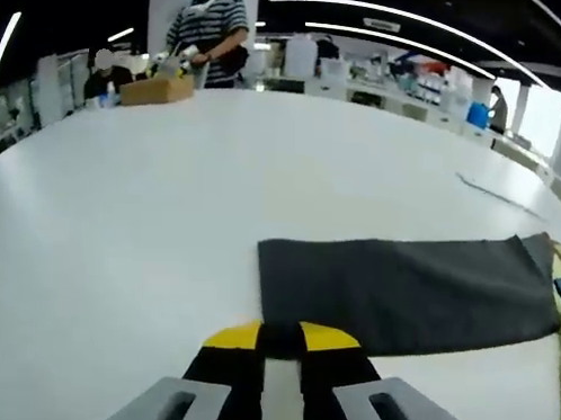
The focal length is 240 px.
How far does the camera sit from the spot at (334, 148)?
Options: 103 cm | 62 cm | 38 cm
38 cm

what's the gap in depth from the big white table at pixel (112, 217) to the cardboard box at pixel (157, 90)
Options: 100 cm | 47 cm | 10 cm | 22 cm
47 cm

Give an estimate of the distance between the spot at (411, 297) and the cardboard box at pixel (157, 90).
Options: 87 cm | 124 cm
87 cm

What's the camera's distance to the spot at (302, 182)?
Options: 46 cm | 9 cm | 27 cm | 15 cm
27 cm

Where along the depth axis is the spot at (411, 297), counting from the camera?
Options: 28 cm | 14 cm | 57 cm | 116 cm
14 cm

Measured from the camera, is the spot at (263, 172) farther than the spot at (340, 342)?
Options: Yes | No
Yes

